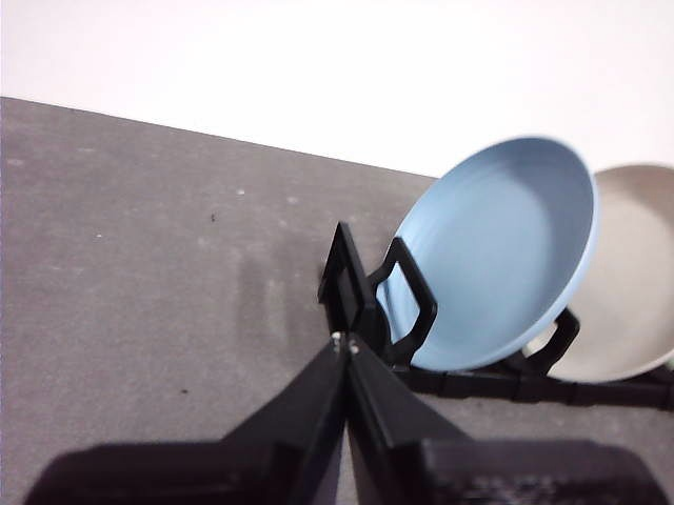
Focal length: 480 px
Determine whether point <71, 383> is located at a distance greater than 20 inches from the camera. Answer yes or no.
No
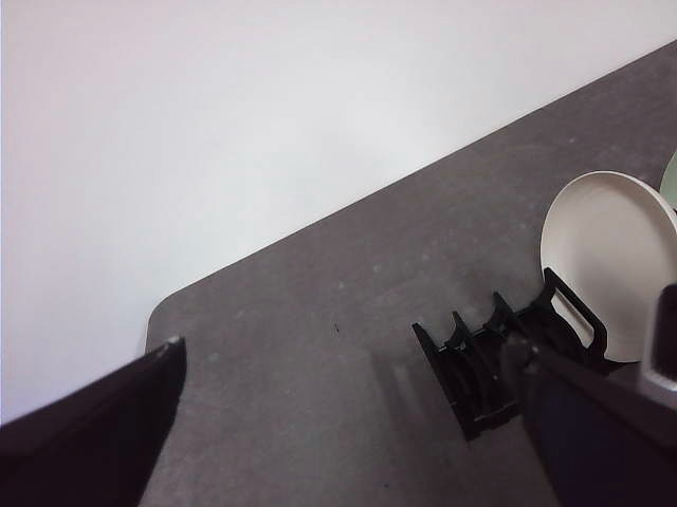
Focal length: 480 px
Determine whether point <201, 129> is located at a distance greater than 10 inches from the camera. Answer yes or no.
Yes
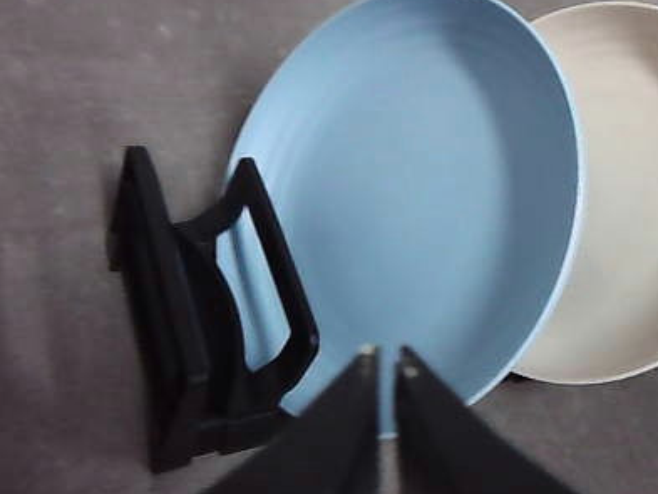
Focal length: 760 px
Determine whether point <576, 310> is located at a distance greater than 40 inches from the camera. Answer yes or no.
No
